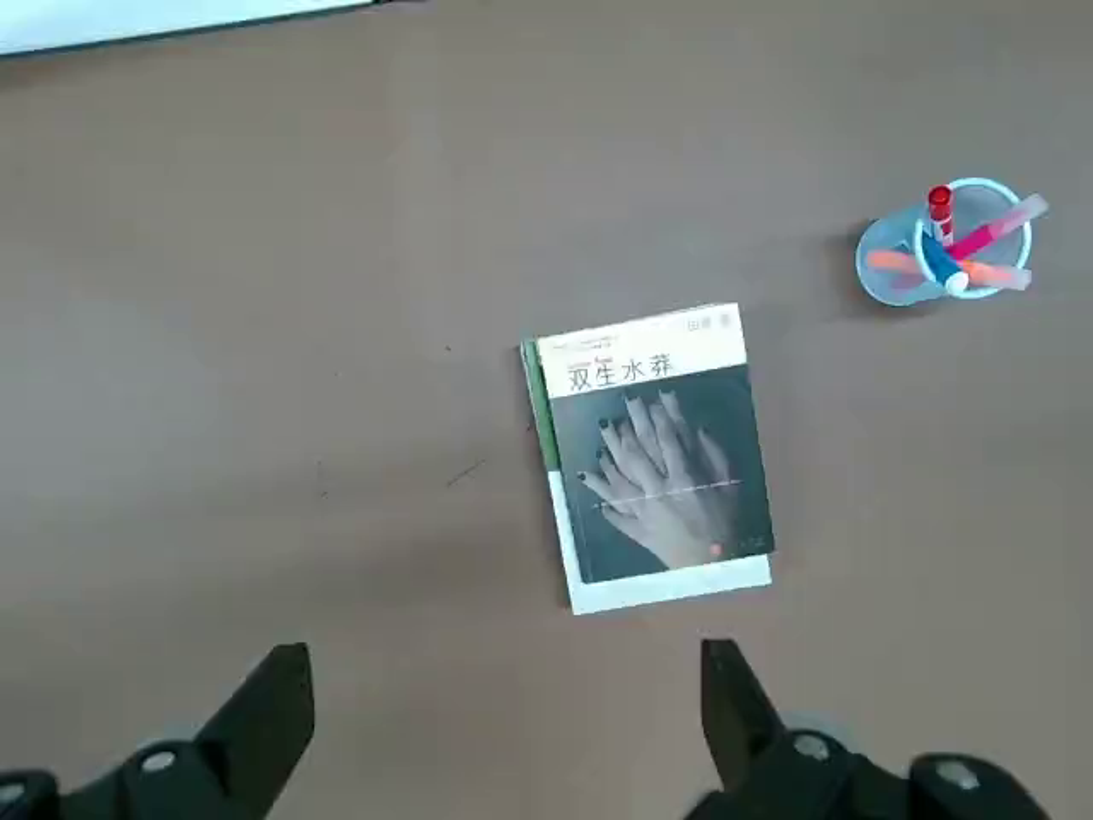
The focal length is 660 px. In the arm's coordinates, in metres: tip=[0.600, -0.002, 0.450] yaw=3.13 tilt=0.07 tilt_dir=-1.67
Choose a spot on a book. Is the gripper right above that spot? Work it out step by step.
Book: pixel (642, 410)
Spot straight below the gripper: (538, 450)
Error right in the picture: about 0.087 m
Error up in the picture: about 0.038 m
Picture right, in the arm's axes = (cos(yaw), sin(yaw)) = (cos(3.13), sin(3.13)) = (-1.000, 0.012)
Picture up, in the arm's axes = (-sin(yaw), cos(yaw)) = (-0.012, -1.000)
Move = error right * picture right + error up * picture up = 0.087 * (-1.000, 0.012) + 0.038 * (-0.012, -1.000) = (-0.087, -0.037) m
Target = tip + move = (0.600, -0.002) + (-0.087, -0.037) = (0.513, -0.039) m
Distance to move = sqrt((-0.087)^2 + (-0.037)^2) = 0.095 m
Lined up (within 0.02 m)? 0.095 >= 0.02, so no
